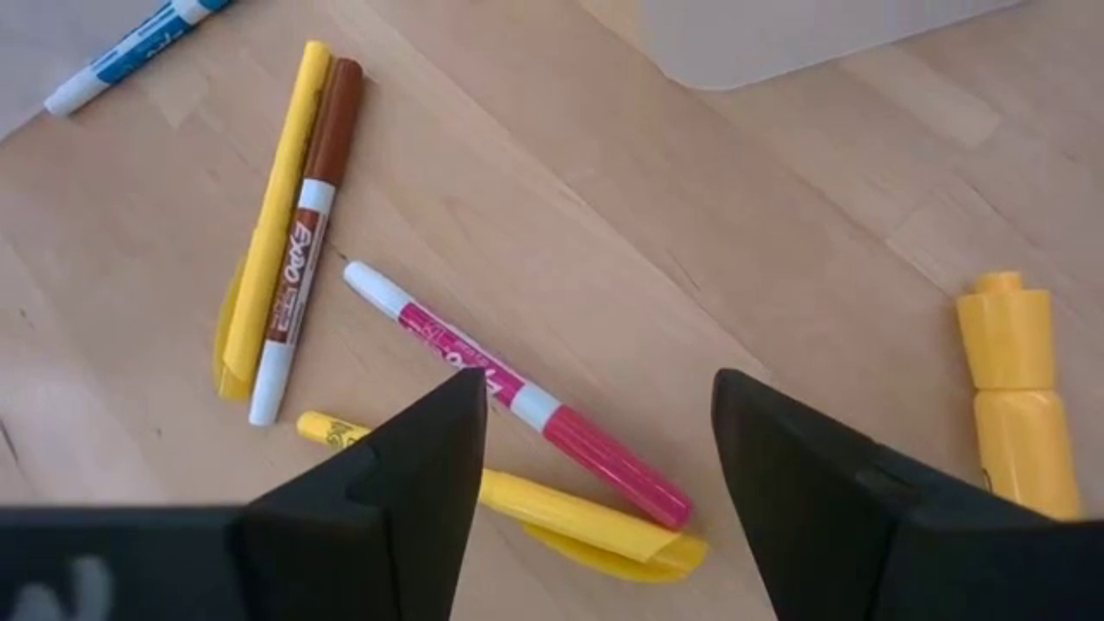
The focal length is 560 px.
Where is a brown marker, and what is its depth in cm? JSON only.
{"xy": [332, 140], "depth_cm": 20.3}
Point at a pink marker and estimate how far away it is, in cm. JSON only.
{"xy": [589, 445], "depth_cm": 16.2}
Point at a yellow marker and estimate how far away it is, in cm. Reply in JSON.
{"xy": [247, 304], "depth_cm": 20.0}
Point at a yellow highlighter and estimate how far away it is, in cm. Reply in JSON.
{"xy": [1006, 309], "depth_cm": 13.3}
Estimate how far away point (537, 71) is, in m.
0.19
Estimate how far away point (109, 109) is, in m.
0.25
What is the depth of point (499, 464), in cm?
17.7
